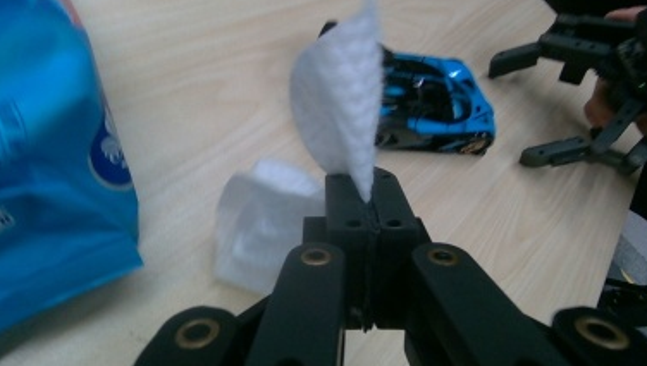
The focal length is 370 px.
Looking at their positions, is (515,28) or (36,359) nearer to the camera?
(36,359)

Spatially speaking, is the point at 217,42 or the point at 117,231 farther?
the point at 217,42

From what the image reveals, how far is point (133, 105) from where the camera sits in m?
0.176

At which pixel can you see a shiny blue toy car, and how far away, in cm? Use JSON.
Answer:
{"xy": [434, 103], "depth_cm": 22.4}

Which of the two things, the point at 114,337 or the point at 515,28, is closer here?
the point at 114,337

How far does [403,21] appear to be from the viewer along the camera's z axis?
30.3 centimetres

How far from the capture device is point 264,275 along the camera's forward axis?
6.43 inches

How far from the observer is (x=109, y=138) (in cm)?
12.6

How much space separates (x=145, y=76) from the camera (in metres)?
0.184

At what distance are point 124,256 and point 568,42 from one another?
0.334 m

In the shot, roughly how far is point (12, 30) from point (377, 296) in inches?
5.12

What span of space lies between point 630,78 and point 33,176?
1.132 ft

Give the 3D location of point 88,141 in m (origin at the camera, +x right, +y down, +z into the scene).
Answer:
(-0.073, -0.013, 0.115)

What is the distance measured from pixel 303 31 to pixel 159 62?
99 millimetres

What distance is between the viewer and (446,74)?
24.7cm

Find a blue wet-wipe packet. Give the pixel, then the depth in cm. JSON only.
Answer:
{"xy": [26, 155], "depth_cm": 9.6}

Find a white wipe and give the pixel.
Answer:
(341,97)

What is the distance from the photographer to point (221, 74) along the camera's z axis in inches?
8.05

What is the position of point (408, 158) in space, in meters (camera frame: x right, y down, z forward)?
(0.054, -0.016, 0.239)

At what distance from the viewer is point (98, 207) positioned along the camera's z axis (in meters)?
0.113
